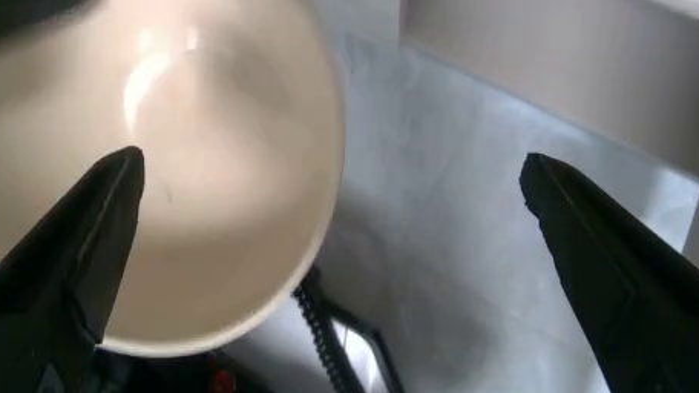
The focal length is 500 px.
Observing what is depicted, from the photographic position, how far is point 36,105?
0.160m

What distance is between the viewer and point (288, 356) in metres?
0.753

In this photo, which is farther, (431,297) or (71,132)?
(431,297)

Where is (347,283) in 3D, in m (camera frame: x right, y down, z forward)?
(-0.005, 0.129, 0.761)

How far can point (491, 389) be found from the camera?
73.9 cm

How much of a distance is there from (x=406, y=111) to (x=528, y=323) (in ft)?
1.132

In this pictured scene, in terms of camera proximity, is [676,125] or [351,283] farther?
[351,283]

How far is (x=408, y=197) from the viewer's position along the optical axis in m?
0.751

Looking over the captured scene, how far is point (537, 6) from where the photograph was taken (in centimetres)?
60.2

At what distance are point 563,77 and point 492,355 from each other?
39.0cm

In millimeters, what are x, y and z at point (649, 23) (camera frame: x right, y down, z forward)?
(337, -196, 591)

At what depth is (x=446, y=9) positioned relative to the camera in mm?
615

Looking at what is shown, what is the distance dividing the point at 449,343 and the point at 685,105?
41.8 cm

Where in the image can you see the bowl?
(149,148)

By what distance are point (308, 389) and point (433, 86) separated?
1.582 feet

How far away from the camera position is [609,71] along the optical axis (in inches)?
23.57

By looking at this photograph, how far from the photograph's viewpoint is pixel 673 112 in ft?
1.939

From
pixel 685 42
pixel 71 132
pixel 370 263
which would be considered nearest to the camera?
pixel 71 132
